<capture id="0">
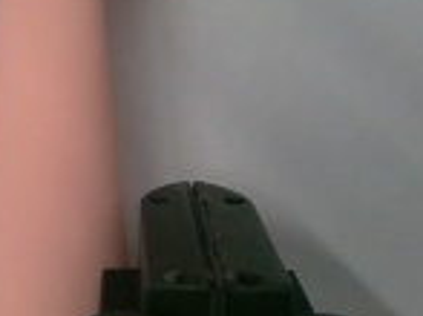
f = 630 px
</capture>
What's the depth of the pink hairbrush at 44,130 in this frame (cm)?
approx. 8.5 cm
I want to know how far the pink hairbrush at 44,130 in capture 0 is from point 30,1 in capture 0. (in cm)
approx. 2.1 cm
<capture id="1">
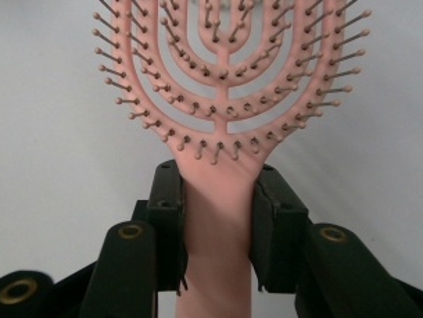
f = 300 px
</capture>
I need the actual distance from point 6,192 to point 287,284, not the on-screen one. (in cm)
approx. 20.8 cm
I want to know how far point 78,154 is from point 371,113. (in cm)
approx. 19.2 cm
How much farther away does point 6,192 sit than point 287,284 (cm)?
approx. 12.9 cm
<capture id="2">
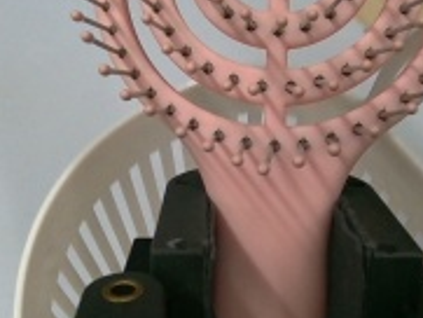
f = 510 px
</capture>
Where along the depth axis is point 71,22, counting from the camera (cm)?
approx. 34.2 cm
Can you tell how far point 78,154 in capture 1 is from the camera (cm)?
approx. 20.3 cm
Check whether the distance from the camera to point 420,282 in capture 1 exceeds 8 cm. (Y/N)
Y
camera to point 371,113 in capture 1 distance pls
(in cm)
approx. 19.4 cm
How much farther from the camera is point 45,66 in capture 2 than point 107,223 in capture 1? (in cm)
12.9 cm
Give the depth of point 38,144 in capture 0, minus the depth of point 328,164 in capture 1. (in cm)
-10.3 cm
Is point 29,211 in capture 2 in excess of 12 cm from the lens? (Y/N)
Y
